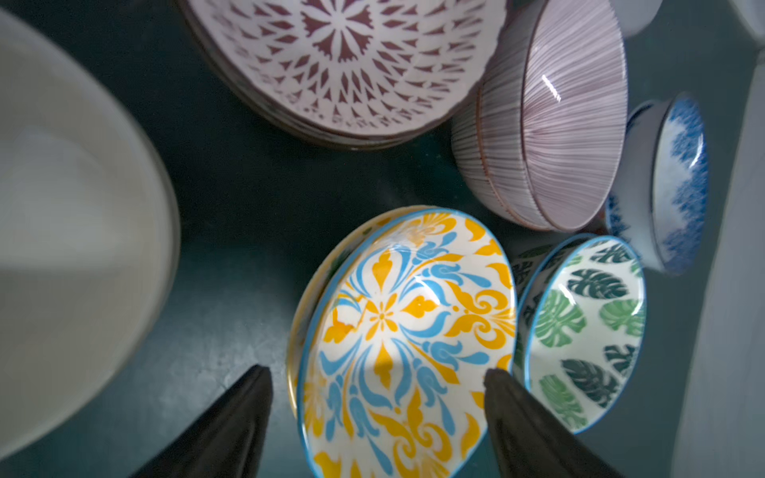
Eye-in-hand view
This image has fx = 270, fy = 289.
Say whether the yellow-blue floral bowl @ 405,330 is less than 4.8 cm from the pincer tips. No.
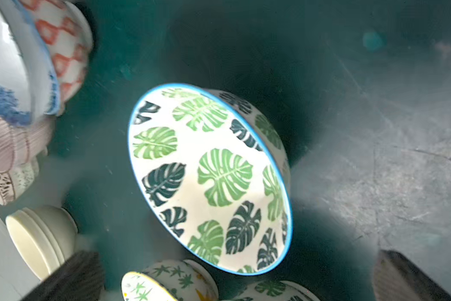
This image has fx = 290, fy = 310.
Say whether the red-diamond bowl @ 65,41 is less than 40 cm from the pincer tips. Yes.
